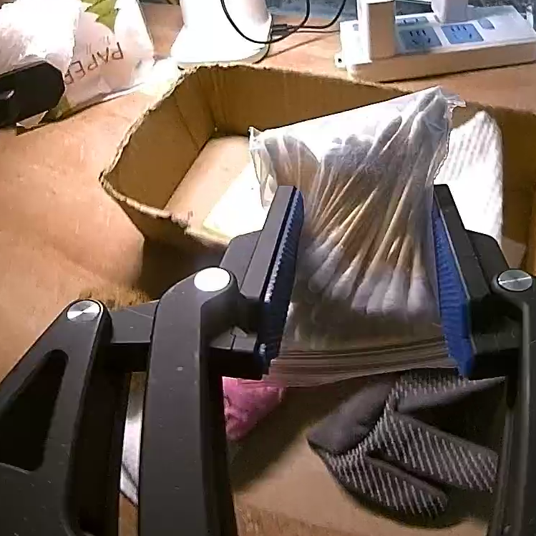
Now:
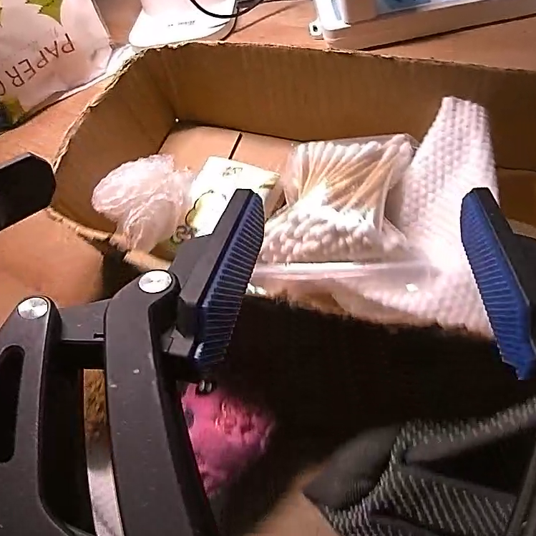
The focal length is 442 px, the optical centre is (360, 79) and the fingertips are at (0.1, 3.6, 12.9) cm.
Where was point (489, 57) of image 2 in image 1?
[486, 96]
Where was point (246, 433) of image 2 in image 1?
[269, 381]
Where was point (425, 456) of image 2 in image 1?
[414, 405]
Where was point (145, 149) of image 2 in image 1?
[190, 151]
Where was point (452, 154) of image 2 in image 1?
[451, 174]
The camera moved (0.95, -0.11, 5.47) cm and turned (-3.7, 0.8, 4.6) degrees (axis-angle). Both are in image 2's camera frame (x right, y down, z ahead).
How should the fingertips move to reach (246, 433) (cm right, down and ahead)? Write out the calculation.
Match in image 1: (269, 381)
Lens distortion: too large to triangulate
Depth by eye ≈ 13.0 cm
Right of the camera ≈ -4.6 cm
Down from the camera ≈ 14.2 cm
From the fingertips = (right, down, depth) − fingertips = (-4.6, 14.2, 13.0) − (0.1, 3.6, 12.9) = (-4.7, 10.6, 0.1) cm
Would closing now pinch that exact spot? no
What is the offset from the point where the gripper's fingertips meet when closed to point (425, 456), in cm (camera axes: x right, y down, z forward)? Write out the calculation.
Match in image 1: (414, 405)
Lens distortion: too large to triangulate
Depth by eye ≈ 11.6 cm
Right of the camera ≈ 2.4 cm
Down from the camera ≈ 13.8 cm
From the fingertips = (right, down, depth) − fingertips = (2.4, 13.8, 11.6) − (0.1, 3.6, 12.9) = (2.3, 10.2, -1.3) cm
Would closing now pinch that exact spot? no
